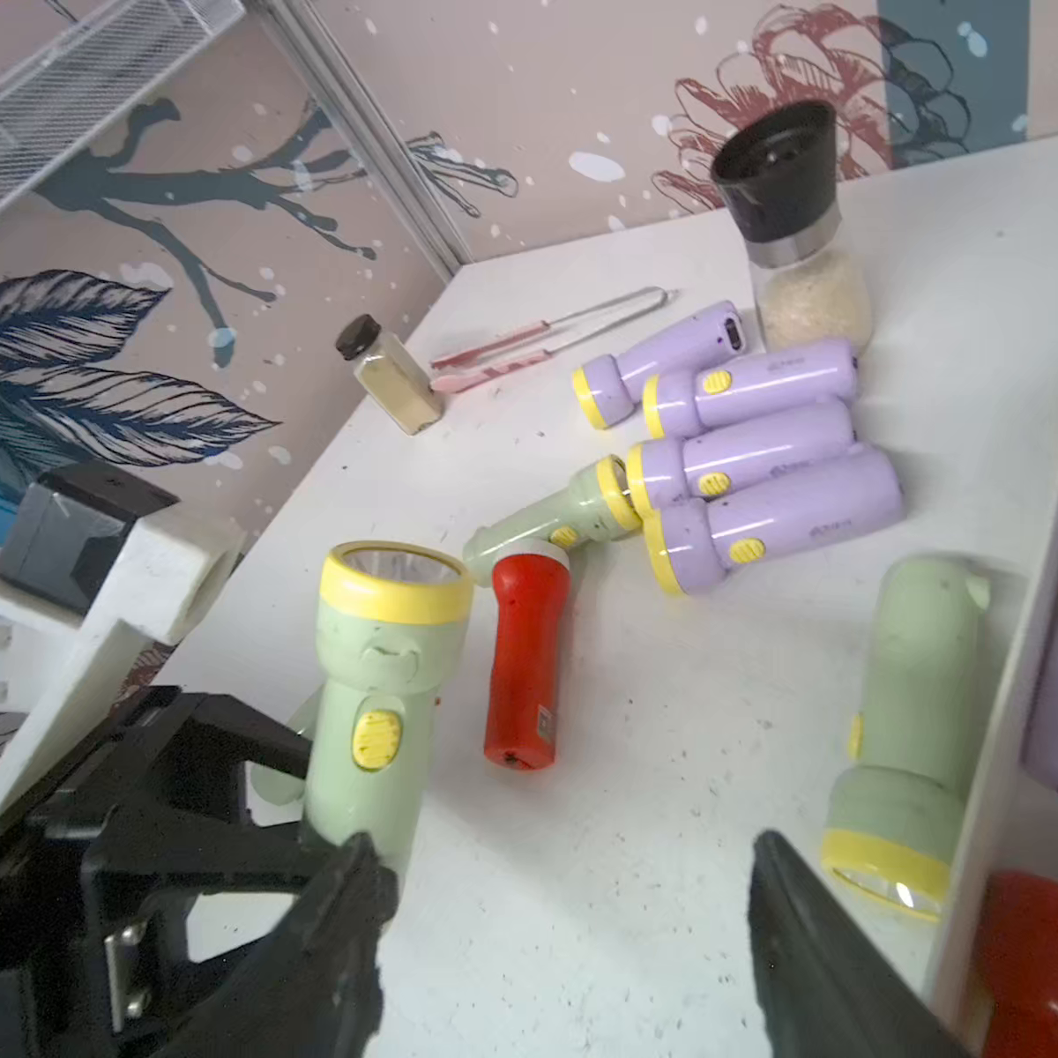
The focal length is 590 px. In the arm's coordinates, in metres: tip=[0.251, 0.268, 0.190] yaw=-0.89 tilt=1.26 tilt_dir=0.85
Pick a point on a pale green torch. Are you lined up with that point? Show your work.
Pale green torch: at (895, 806)
Spot straight below the gripper: (802, 1006)
Gap right in the image ≈ 0.050 m
Gap up in the image ≈ 0.043 m
Image right, in the arm's axes = (cos(yaw), sin(yaw)) = (cos(-0.89), sin(-0.89)) = (0.629, -0.777)
Image up, in the arm's axes = (-sin(yaw), cos(yaw)) = (0.777, 0.629)
Move = gap right * image right + gap up * image up = 0.050 * (0.629, -0.777) + 0.043 * (0.777, 0.629) = (0.065, -0.012) m
Target = tip + move = (0.251, 0.268) + (0.065, -0.012) = (0.316, 0.256) m
Distance to move = sqrt(0.065^2 + (-0.012)^2) = 0.066 m
Lined up (within 0.02 m)? 0.066 >= 0.02, so no
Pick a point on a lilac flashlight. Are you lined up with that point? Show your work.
Lilac flashlight: at (830, 501)
Spot straight below the gripper: (802, 1006)
Gap right in the image ≈ 0.066 m
Gap up in the image ≈ 0.173 m
Image right, in the arm's axes = (cos(yaw), sin(yaw)) = (cos(-0.89), sin(-0.89)) = (0.629, -0.777)
Image up, in the arm's axes = (-sin(yaw), cos(yaw)) = (0.777, 0.629)
Move = gap right * image right + gap up * image up = 0.066 * (0.629, -0.777) + 0.173 * (0.777, 0.629) = (0.176, 0.058) m
Target = tip + move = (0.251, 0.268) + (0.176, 0.058) = (0.427, 0.326) m
Distance to move = sqrt(0.176^2 + 0.058^2) = 0.185 m
Lined up (within 0.02 m)? 0.185 >= 0.02, so no
